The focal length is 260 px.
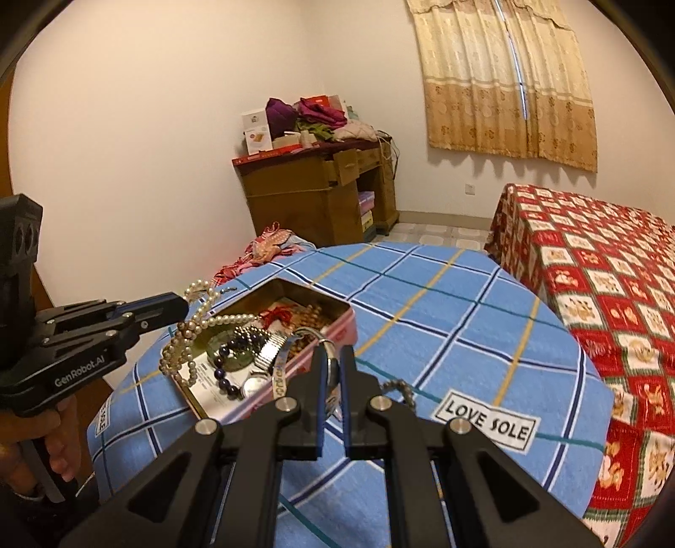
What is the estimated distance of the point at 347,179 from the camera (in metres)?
1.22

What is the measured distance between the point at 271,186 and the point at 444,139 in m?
1.38

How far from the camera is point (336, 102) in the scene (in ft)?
5.18

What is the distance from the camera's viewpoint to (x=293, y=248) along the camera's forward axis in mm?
1305

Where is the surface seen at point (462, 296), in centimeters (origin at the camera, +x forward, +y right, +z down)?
(31.3, 17.6, 1.2)

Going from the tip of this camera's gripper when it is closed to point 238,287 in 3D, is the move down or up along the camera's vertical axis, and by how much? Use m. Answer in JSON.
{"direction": "up", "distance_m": 0.036}

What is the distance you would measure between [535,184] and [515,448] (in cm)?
220.4

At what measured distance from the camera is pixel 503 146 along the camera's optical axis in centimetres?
138.6

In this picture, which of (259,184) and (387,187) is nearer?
(259,184)

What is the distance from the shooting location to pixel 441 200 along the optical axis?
1983mm

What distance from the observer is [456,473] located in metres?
0.05

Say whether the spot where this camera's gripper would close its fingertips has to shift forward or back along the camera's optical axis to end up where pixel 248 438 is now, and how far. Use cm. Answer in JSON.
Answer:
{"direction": "back", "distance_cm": 6.8}

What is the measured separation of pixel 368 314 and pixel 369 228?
66.48 inches

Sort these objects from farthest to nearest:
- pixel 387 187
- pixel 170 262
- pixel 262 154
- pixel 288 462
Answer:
pixel 387 187
pixel 262 154
pixel 170 262
pixel 288 462

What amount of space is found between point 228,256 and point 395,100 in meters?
1.76

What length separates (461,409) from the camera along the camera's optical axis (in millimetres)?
189

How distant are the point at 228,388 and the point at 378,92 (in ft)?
7.48

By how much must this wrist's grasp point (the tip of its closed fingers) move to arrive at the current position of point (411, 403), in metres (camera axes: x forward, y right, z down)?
(0.076, 0.071, 0.067)

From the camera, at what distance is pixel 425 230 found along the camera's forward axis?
6.681ft

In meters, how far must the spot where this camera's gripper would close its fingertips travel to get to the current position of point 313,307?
0.20

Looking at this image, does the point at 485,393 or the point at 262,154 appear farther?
the point at 262,154

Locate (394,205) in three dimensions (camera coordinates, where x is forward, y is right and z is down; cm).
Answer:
(211.0, 55.7, -71.3)

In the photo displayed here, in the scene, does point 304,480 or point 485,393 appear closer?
point 304,480

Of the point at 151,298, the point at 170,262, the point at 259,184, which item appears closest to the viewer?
the point at 151,298

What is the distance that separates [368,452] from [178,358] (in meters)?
0.16

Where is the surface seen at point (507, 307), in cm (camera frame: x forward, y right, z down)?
(27.3, 22.7, 2.5)

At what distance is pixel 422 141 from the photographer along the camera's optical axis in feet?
5.78
